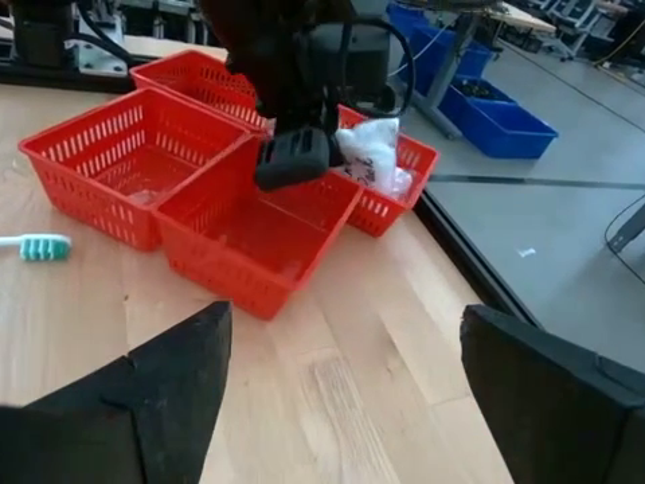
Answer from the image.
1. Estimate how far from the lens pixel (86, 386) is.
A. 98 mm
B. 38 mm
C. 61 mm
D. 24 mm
C.
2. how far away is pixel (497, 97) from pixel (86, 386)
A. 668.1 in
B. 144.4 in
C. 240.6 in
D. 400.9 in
B.
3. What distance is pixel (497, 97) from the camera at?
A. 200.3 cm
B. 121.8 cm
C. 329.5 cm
C.
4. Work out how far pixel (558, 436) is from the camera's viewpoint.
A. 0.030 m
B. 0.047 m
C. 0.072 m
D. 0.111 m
C.
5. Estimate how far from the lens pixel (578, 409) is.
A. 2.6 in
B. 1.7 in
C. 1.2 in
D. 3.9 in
A.
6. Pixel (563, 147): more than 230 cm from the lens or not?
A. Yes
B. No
A.
